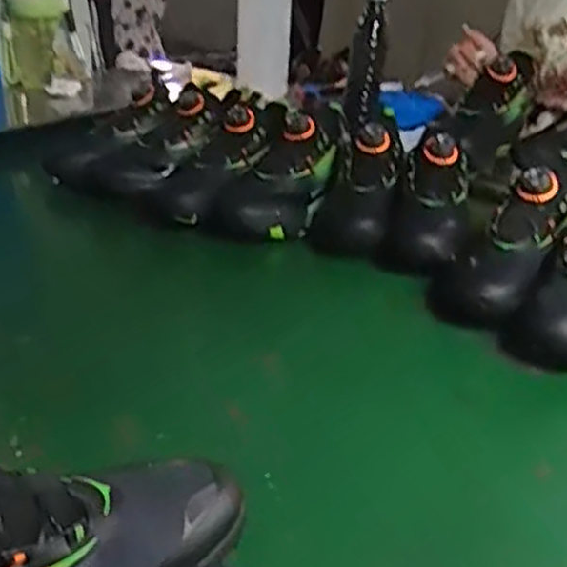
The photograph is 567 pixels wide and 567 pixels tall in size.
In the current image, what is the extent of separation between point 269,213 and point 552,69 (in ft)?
2.643

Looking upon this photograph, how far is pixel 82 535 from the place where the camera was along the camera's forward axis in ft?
1.167

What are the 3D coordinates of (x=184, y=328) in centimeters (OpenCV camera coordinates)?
(-13.4, 6.1, 102.8)

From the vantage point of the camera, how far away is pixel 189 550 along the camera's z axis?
392mm

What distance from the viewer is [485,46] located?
1.483m

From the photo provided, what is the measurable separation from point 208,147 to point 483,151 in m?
0.412

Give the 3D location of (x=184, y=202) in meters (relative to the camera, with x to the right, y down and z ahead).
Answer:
(-0.126, -0.101, 0.978)

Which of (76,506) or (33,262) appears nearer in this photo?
(76,506)

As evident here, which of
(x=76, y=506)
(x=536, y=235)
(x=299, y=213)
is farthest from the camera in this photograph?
(x=299, y=213)

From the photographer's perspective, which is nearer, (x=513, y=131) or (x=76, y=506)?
(x=76, y=506)

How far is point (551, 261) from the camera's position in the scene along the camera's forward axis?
0.788 meters

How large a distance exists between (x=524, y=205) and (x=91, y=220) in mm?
618

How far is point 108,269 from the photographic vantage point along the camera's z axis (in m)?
1.126

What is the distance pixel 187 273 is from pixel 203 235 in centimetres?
6.1

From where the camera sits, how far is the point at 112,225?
1.122 metres

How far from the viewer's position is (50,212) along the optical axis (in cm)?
113.5

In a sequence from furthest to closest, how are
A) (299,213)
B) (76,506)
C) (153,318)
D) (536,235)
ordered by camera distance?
1. (153,318)
2. (299,213)
3. (536,235)
4. (76,506)

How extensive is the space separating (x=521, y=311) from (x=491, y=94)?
570 millimetres

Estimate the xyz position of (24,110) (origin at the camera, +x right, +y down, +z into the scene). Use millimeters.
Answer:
(-525, -349, 1575)

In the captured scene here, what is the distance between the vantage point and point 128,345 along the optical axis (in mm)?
1078

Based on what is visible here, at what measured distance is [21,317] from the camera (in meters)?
1.124

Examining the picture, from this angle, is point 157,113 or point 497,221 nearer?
point 497,221

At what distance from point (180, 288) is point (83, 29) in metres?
0.830
